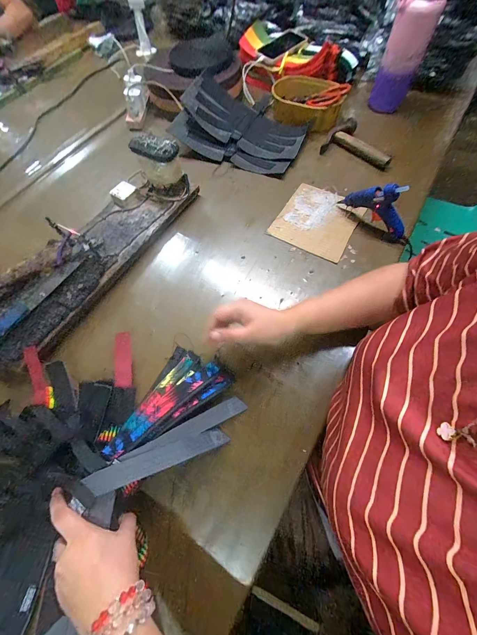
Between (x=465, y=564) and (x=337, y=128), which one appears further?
(x=337, y=128)

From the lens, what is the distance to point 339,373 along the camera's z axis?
1.360ft

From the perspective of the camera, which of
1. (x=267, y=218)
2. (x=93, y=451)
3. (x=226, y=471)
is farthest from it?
(x=267, y=218)

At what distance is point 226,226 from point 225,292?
6.45 inches

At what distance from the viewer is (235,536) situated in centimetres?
34.3

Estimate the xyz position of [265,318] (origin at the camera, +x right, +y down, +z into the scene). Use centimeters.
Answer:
(3.8, 0.2, 35.9)

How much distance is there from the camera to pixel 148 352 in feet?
1.429

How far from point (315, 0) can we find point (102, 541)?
125.4 cm

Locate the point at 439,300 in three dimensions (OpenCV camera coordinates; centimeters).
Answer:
(19.2, -1.6, 24.7)

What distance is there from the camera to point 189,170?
24.54 inches

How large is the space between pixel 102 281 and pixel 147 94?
0.606 metres

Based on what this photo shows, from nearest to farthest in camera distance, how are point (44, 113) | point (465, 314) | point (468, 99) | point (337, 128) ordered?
point (465, 314) → point (337, 128) → point (468, 99) → point (44, 113)

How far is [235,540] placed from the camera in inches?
13.42

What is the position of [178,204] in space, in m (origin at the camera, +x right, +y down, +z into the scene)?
(-0.132, -0.249, 0.568)

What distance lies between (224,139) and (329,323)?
1.818 feet

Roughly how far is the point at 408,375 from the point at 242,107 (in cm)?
74.6

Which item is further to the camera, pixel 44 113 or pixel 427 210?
pixel 44 113

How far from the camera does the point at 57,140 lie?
102.3cm

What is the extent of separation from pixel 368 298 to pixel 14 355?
0.548 metres

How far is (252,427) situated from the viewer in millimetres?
395

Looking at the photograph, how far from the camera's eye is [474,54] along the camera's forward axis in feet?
2.168

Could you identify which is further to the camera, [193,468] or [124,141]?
[124,141]

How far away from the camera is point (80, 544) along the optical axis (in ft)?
0.890
